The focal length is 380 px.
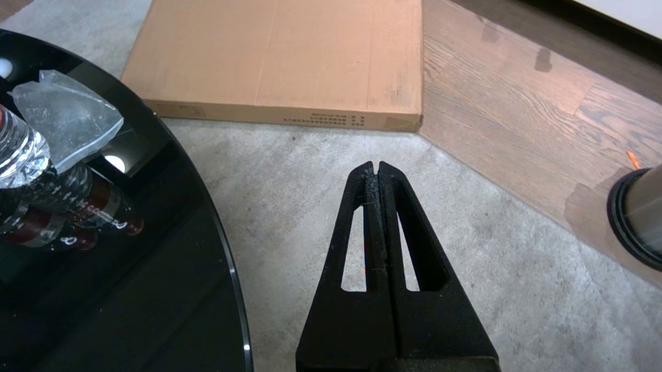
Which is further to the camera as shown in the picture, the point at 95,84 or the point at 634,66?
the point at 634,66

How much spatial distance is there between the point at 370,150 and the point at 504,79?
0.40 meters

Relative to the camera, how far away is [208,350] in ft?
0.94

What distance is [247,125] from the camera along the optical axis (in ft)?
3.04

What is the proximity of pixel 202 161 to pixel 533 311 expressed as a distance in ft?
2.50

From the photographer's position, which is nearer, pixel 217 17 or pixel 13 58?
pixel 13 58

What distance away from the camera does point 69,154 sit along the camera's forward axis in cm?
37.9

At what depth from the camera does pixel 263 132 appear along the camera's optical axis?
91.3 centimetres

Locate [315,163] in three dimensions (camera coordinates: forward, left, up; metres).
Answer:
(0.868, 0.037, 0.050)

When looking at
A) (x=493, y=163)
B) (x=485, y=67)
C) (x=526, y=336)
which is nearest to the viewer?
(x=526, y=336)

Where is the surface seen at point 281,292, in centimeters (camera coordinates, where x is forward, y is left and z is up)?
(74.6, 9.7, -21.1)

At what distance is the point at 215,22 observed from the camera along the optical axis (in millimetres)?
969

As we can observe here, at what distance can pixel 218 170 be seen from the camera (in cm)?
87.8

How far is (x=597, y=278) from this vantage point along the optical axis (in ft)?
2.35

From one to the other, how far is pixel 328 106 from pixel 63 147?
54.6 cm

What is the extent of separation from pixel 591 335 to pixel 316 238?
0.55m

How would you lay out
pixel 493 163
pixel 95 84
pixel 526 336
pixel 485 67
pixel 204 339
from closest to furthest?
1. pixel 204 339
2. pixel 95 84
3. pixel 526 336
4. pixel 493 163
5. pixel 485 67

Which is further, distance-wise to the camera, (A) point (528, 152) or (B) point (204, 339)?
(A) point (528, 152)

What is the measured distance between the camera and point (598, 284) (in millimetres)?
712

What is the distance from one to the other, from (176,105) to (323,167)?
0.37 metres

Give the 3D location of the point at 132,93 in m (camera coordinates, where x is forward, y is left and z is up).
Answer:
(0.405, 0.207, 0.096)

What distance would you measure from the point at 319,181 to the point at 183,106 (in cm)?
35.9

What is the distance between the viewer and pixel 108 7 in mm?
1150
